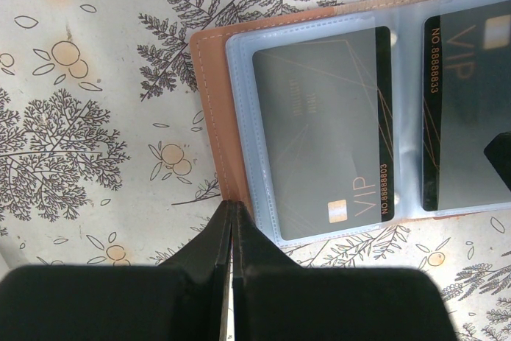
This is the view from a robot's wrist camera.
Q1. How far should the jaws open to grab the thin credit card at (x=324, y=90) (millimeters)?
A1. 53 millimeters

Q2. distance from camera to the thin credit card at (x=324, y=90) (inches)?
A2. 5.0 inches

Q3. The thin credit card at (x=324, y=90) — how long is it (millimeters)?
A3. 85 millimeters

